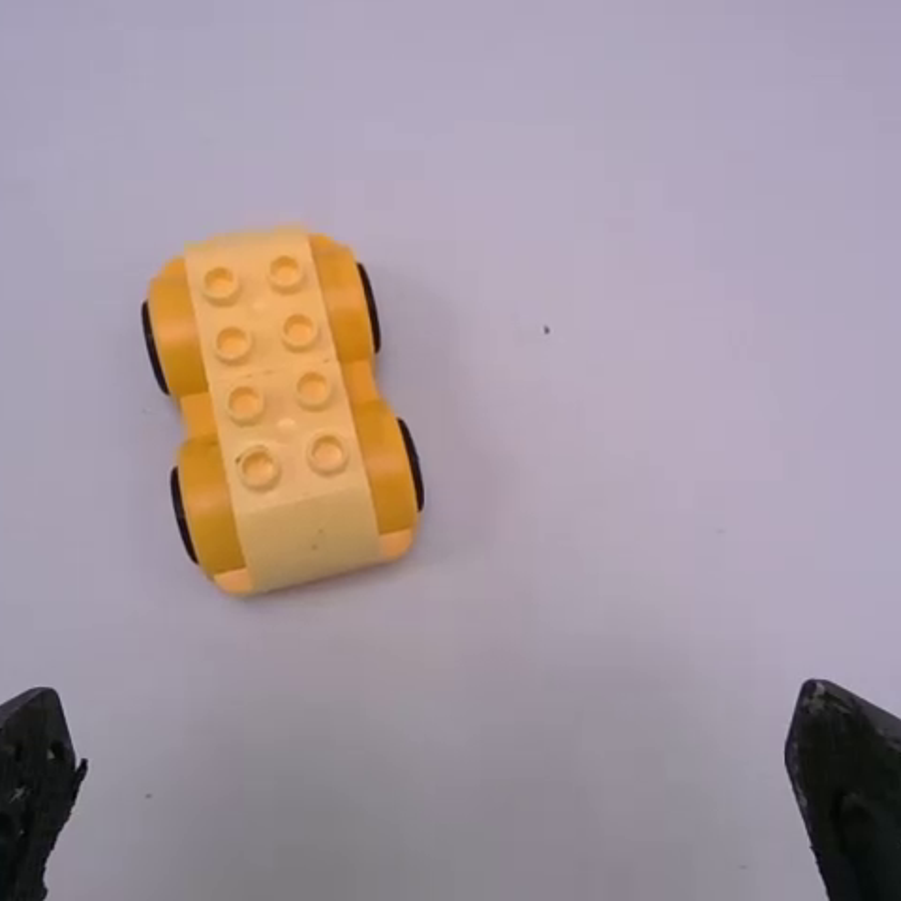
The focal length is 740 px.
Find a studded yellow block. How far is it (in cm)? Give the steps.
Position in the image: (297, 487)
Endpoints: (241, 236), (317, 577)
Size in pixels = √((317 − 241)² + (577 − 236)²) = 349 px
Physical size ≈ 8.7 cm
Depth = focal length × physical size ÷ size in pixels = 740 × 8.7 ÷ 349 = 18.4 cm
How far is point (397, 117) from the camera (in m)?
0.245
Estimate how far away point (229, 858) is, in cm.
17.9
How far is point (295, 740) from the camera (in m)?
0.188
